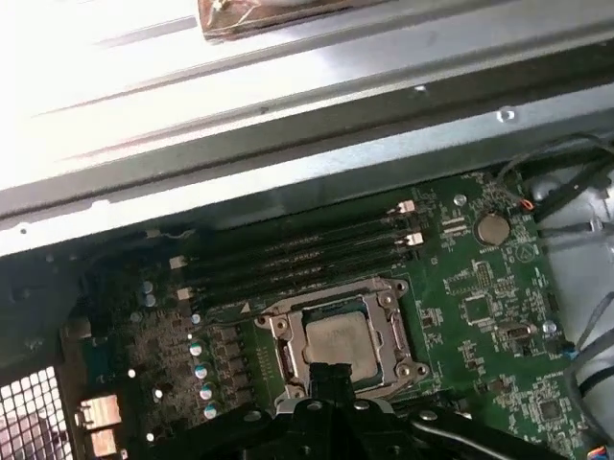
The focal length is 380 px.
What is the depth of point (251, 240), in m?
0.253
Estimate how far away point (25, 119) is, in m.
0.287
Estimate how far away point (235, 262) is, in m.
0.253
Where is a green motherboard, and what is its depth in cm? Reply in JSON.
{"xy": [416, 285], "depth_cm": 24.9}
